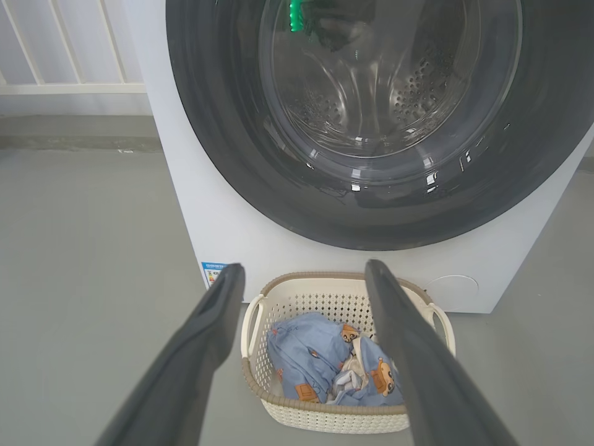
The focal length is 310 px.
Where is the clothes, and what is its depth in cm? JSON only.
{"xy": [302, 365], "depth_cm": 46.9}
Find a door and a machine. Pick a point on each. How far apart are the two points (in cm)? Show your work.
Door: at (227, 155), depth ≈ 39.3 cm
Machine: at (227, 223), depth ≈ 49.9 cm
Offset across the image ≈ 9.4 cm
Depth offset = 49.9 − 39.3 = 10.6 cm
Distance = √(offset across the image² + depth offset²) = √(9.4² + 10.6²) = 14.2 cm
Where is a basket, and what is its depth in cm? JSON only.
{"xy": [283, 402], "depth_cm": 36.6}
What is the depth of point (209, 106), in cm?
35.9
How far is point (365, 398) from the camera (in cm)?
44.9
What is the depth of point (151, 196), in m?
0.969
